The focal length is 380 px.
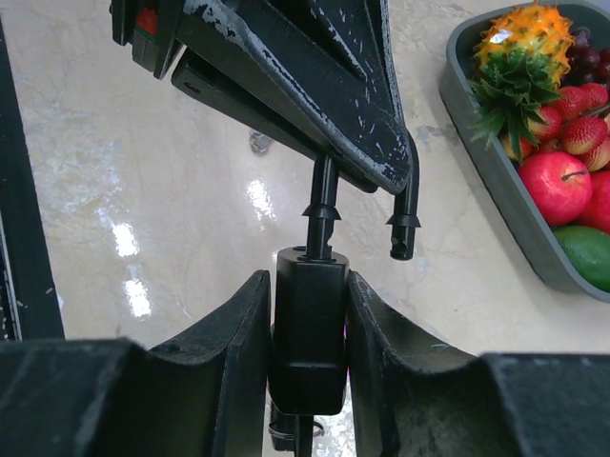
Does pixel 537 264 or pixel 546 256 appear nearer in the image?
pixel 546 256

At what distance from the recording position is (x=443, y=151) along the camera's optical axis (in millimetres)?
445

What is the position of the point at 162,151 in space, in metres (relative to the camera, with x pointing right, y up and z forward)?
(-0.158, 0.087, 0.394)

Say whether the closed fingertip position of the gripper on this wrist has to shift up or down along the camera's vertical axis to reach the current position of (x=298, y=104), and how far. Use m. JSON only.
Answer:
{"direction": "up", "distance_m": 0.052}

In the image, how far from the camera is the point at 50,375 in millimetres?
32

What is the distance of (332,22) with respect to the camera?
0.326 ft

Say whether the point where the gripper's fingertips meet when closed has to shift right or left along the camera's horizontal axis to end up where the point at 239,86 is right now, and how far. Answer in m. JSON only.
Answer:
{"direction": "left", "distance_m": 0.021}

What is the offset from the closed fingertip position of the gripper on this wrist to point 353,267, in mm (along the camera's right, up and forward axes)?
(43, -16, 238)

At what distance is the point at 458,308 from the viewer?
0.39 m

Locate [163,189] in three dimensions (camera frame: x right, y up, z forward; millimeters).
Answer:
(-152, 45, 382)

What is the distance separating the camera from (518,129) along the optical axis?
0.39 meters

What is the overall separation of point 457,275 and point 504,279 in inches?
2.20

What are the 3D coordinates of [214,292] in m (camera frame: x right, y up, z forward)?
(-0.094, -0.056, 0.360)

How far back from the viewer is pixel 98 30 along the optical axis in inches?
16.76

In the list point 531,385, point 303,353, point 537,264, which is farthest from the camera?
point 537,264

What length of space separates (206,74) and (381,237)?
1.028ft

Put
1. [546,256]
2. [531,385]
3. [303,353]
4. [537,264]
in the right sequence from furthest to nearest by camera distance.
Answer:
1. [537,264]
2. [546,256]
3. [303,353]
4. [531,385]

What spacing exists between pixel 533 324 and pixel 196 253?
35.9 centimetres

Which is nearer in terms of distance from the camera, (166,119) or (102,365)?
(102,365)

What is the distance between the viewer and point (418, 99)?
1.519ft

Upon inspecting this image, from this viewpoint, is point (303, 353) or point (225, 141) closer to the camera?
point (303, 353)

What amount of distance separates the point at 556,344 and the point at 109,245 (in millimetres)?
469

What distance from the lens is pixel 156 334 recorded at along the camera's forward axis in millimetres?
342

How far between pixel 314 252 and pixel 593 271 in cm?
36.7

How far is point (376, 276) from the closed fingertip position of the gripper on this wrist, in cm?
24.9

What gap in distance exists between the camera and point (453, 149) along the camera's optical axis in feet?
1.47
